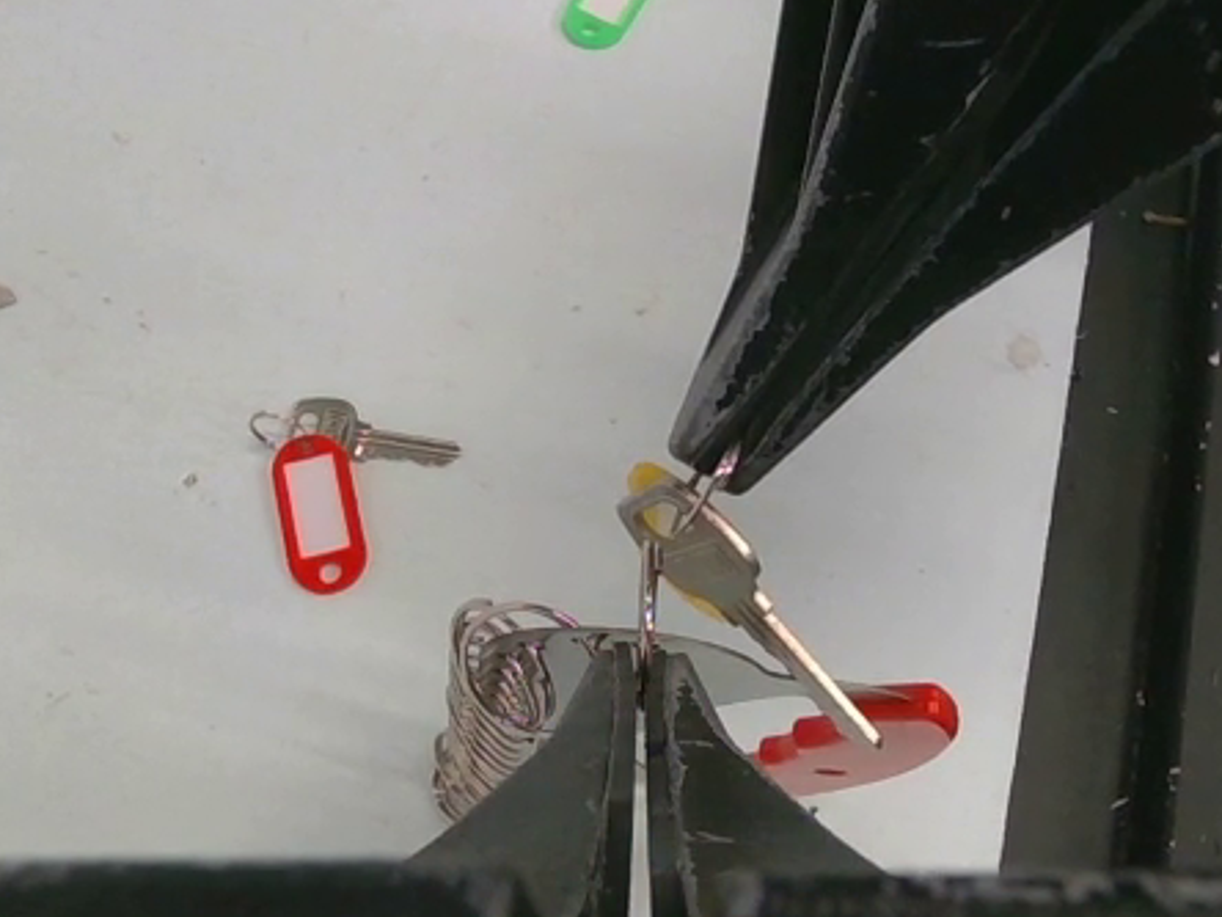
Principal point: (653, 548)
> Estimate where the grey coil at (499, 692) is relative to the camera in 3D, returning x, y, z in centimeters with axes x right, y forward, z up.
(-2.4, 17.1, -2.3)
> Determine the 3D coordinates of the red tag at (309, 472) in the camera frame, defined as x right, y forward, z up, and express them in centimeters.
(-10.0, 31.2, 2.2)
